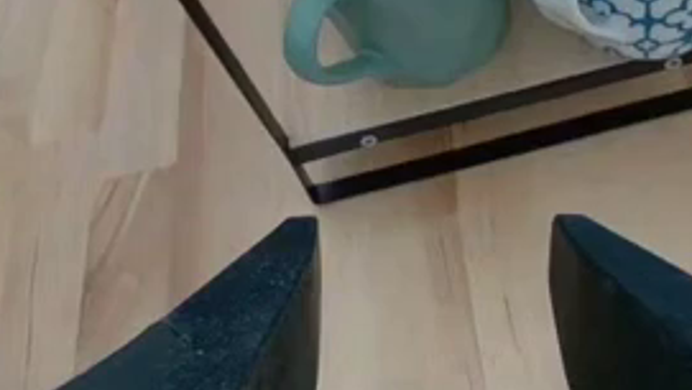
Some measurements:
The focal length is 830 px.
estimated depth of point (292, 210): 0.39 m
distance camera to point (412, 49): 0.32 m
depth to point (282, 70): 0.33 m
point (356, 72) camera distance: 0.31 m
